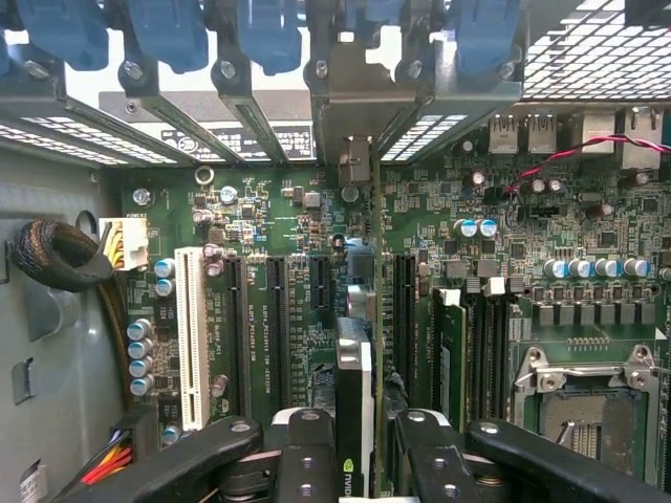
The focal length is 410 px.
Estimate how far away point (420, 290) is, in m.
0.204
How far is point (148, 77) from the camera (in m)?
0.089
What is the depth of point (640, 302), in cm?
20.7
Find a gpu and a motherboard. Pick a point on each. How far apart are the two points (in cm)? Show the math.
Gpu: pixel (354, 419), depth ≈ 13.1 cm
Motherboard: pixel (282, 225), depth ≈ 20.1 cm
Gap in the image plane ≈ 7.4 cm
Depth gap = 20.1 - 13.1 = 7.0 cm
Straight-line distance = √(gap in the image plane² + depth gap²) = √(7.4² + 7.0²) = 10.2 cm
